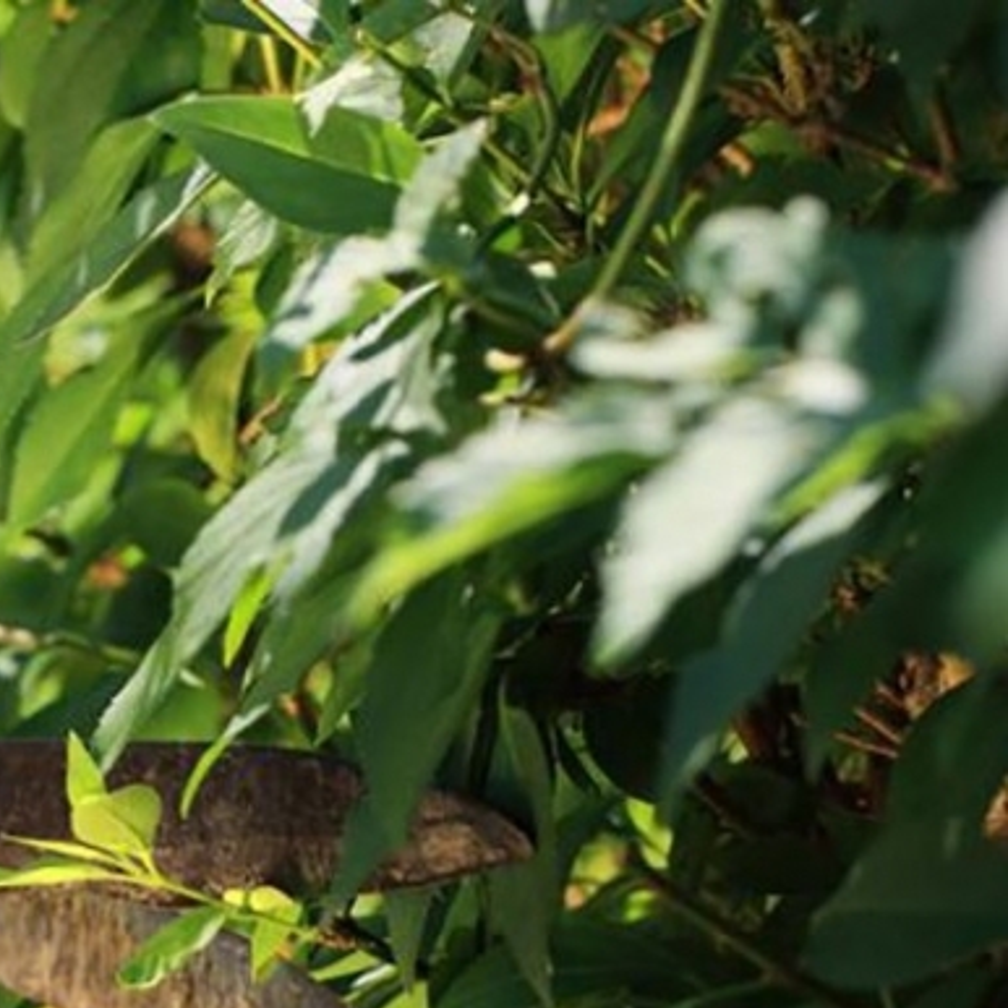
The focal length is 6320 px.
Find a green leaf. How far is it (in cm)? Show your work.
Location: (413, 714)
Endpoints: (343, 899), (463, 581)
Size in pixels = √((463 - 343)² + (899 - 581)²) = 340 px
Physical size ≈ 8.6 cm
Depth = focal length × physical size / size in pixels = 6320 × 8.6 / 340 = 159.9 cm
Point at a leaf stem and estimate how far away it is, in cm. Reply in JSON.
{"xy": [818, 991], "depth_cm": 163.2}
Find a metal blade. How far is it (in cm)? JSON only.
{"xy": [228, 816], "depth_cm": 179.2}
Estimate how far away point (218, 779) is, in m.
1.796
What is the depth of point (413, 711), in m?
1.589
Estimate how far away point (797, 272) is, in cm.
137.9
